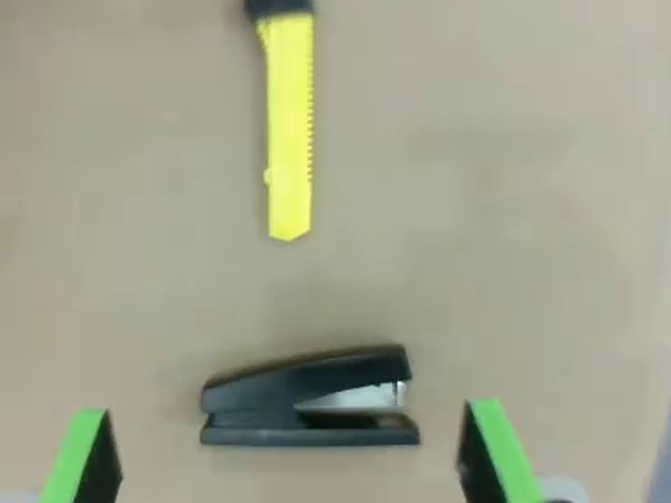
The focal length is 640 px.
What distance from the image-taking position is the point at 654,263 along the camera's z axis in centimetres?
36.7

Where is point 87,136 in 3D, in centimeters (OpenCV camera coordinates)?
(-14.0, -6.5, 34.1)

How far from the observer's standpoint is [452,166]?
354 mm

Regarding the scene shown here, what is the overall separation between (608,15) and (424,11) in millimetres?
118

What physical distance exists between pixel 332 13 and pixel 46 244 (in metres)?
0.21

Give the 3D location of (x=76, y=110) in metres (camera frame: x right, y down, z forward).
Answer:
(-0.147, -0.081, 0.340)

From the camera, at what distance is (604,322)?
368 mm

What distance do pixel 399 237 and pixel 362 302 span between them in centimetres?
4.2

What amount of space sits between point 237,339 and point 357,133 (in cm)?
13.4

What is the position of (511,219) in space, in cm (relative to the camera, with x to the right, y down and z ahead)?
(10.1, -1.8, 35.9)

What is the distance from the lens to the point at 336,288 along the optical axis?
1.169 feet

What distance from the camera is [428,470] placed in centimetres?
37.0

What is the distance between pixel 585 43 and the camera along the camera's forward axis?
1.157 feet

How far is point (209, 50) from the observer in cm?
34.1

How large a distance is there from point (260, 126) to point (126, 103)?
0.08m

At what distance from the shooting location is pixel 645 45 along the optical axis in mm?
355

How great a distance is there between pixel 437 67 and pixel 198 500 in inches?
11.46

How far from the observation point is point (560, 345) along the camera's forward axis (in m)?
0.37
